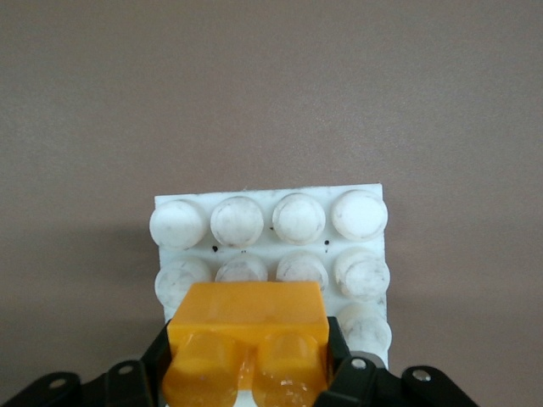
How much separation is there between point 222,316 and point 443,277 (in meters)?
0.135

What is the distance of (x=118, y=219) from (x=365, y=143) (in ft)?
0.490

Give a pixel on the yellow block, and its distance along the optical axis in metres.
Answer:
(248,340), 0.123 metres

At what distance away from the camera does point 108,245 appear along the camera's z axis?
192 millimetres

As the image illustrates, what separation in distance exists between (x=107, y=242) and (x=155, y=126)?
0.074 meters

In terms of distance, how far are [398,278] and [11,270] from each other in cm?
22.9

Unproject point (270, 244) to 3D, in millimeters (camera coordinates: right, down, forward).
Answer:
(-2, 21, 186)

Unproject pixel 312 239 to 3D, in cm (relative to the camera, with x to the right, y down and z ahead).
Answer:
(2.0, 1.7, 17.2)

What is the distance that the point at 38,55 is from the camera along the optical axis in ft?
0.608

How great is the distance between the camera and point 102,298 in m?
0.194

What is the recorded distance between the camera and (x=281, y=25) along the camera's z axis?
7.20 inches

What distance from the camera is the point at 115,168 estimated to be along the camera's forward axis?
0.189m

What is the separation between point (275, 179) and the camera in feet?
0.621

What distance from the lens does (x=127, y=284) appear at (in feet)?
0.635

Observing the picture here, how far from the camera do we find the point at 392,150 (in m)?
0.187

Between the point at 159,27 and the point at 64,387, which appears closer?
the point at 64,387

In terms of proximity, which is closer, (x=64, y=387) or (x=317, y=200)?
(x=64, y=387)

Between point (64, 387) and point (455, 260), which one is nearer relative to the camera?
point (64, 387)
